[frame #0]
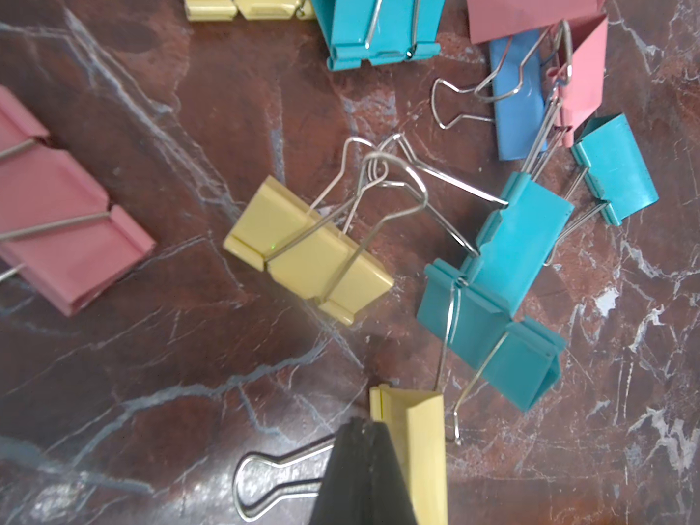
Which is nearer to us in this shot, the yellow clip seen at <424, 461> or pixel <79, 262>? Pixel <79, 262>.
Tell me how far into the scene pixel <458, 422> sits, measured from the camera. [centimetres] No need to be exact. 15 centimeters.
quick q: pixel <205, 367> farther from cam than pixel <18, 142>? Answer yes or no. Yes.
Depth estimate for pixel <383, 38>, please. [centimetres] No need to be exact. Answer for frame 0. 12 centimeters.
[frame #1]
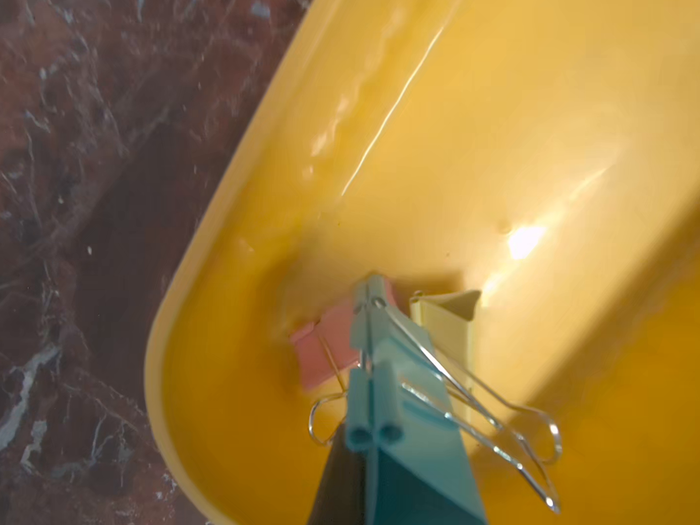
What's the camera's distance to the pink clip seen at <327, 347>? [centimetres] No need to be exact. 14 centimeters.
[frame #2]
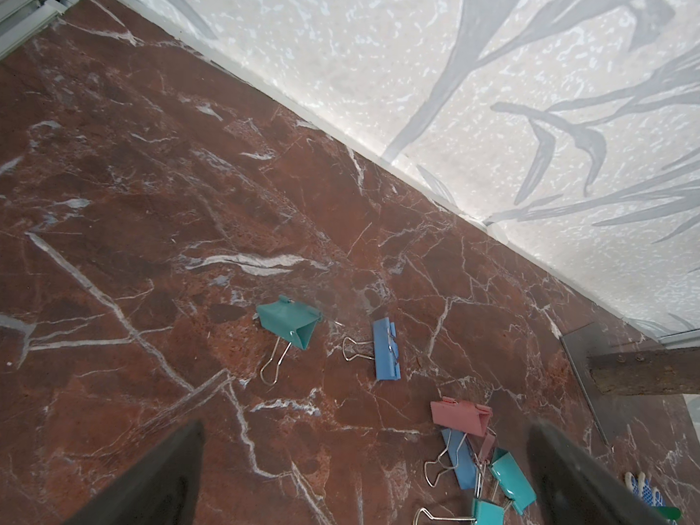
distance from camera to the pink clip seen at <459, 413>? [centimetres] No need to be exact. 30 centimeters.
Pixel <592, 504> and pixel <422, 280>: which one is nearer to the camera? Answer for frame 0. Pixel <422, 280>.
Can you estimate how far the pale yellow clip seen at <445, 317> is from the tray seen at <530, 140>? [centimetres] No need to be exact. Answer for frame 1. 7 centimeters.
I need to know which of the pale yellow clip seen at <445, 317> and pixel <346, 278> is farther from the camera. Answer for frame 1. Pixel <346, 278>.
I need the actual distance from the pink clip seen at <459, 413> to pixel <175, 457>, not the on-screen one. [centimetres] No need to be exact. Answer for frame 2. 27 centimeters.
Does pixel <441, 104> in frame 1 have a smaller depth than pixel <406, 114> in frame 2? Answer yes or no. Yes.
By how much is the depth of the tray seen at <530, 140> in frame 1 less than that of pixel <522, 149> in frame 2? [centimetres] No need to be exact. 30 centimeters.
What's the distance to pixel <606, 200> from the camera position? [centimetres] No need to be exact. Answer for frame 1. 13 centimeters.
